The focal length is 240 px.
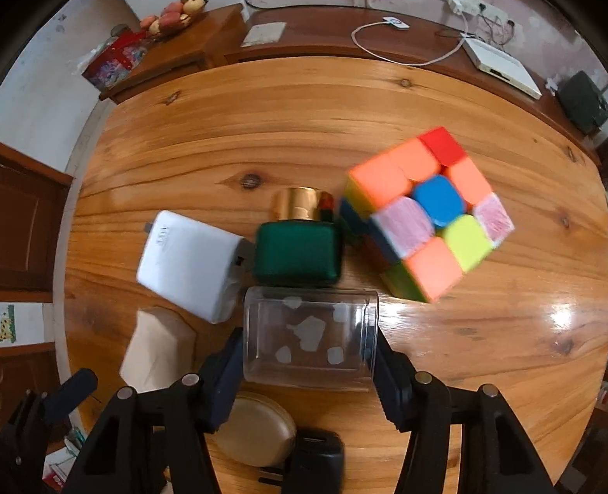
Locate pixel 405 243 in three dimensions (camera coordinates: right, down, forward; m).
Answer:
(0.033, -0.002, 0.073)

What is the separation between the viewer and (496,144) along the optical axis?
131 millimetres

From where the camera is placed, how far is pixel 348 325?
9.3 centimetres

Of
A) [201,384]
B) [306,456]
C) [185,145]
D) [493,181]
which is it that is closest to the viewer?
[201,384]

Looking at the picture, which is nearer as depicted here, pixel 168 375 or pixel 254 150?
pixel 168 375

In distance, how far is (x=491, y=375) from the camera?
104mm

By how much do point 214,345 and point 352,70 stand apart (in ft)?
0.72

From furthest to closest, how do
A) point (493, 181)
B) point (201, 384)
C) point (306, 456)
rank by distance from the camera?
point (493, 181), point (306, 456), point (201, 384)

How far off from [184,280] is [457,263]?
117mm

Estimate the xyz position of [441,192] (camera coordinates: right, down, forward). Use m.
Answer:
(0.049, -0.021, 0.075)

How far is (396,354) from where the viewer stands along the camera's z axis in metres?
0.08

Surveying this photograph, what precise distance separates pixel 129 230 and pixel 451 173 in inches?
7.87

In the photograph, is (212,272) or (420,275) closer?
(420,275)

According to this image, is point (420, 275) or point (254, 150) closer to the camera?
point (420, 275)

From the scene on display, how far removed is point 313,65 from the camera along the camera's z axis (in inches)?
6.16

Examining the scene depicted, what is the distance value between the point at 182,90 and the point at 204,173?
0.361 ft

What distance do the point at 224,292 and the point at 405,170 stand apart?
3.60 inches

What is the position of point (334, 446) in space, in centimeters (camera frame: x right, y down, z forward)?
(1.6, 10.5, 9.4)

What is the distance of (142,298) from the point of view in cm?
13.6

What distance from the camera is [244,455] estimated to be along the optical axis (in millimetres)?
96

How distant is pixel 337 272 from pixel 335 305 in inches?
0.60

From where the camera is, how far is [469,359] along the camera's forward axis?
0.358ft

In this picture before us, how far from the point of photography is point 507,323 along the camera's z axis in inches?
4.31
